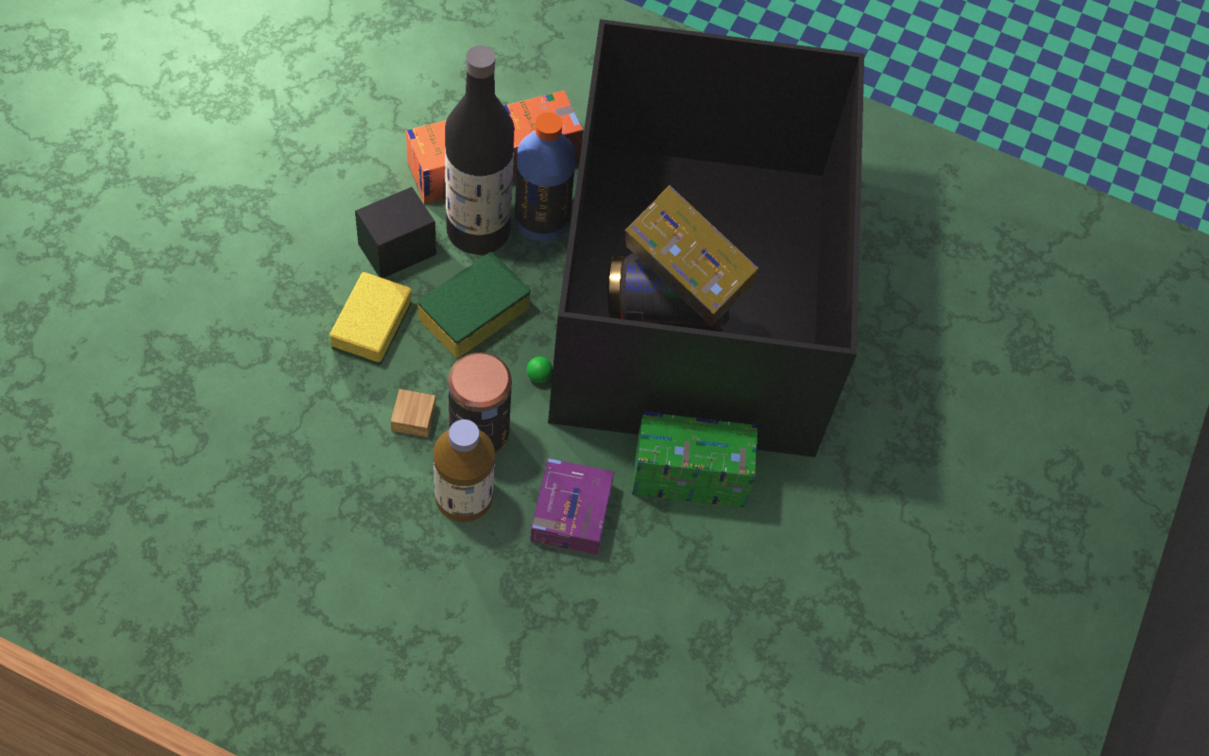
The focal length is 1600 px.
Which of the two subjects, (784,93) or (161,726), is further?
(784,93)

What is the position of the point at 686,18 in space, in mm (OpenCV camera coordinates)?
(149, -653, 2917)

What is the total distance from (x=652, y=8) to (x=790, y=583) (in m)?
1.514

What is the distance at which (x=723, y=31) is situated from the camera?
2.908m

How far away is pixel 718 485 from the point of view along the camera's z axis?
1707mm

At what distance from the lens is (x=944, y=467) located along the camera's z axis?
5.880 ft

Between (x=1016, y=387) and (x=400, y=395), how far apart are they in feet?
2.318

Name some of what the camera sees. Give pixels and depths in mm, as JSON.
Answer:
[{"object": "sponge", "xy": [370, 318], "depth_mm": 1798}]

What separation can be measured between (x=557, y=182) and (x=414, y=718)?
0.615 m

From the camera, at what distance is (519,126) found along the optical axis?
6.267ft

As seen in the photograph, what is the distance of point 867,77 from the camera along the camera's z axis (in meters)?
2.878

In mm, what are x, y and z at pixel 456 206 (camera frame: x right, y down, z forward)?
(-168, -195, 1824)

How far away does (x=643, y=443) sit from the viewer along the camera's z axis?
1.691m

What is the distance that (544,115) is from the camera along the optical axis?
5.827 feet

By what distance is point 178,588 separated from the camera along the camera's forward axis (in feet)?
5.418

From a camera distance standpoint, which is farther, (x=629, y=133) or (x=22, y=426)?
(x=629, y=133)

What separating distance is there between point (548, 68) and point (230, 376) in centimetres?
58.4

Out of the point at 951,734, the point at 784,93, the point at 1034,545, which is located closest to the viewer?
the point at 951,734
